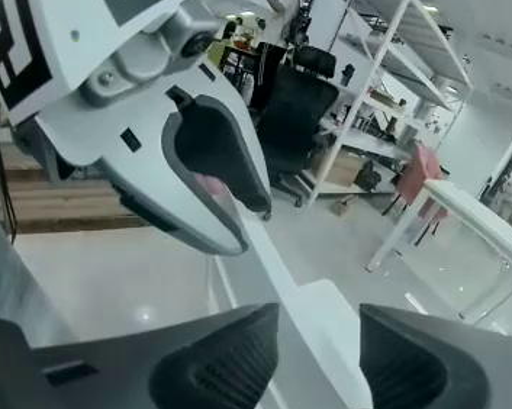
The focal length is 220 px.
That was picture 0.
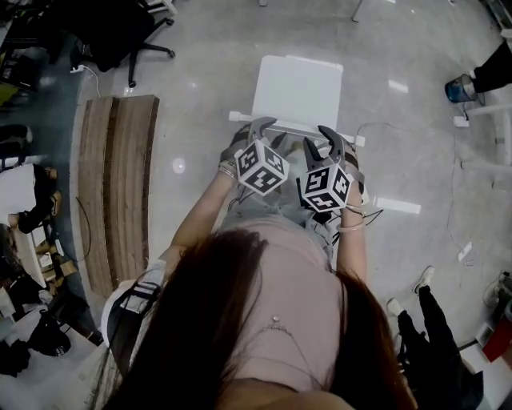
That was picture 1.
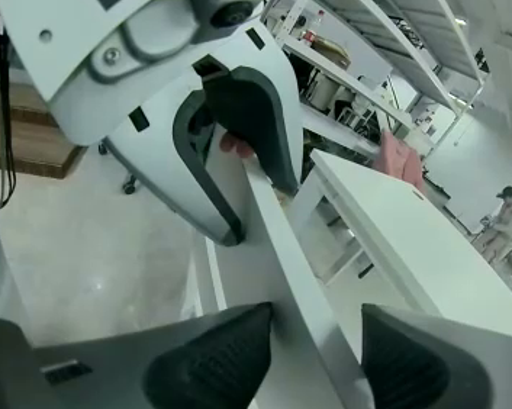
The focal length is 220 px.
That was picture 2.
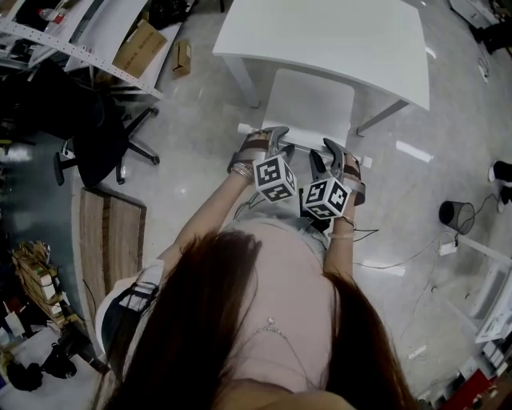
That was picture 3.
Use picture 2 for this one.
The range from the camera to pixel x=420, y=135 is 1.72 meters.
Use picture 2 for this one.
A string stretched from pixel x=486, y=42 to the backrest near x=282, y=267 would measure 3.56 meters.
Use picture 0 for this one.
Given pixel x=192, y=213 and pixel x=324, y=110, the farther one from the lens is pixel x=324, y=110.
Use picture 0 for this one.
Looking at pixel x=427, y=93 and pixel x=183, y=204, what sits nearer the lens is pixel x=183, y=204.
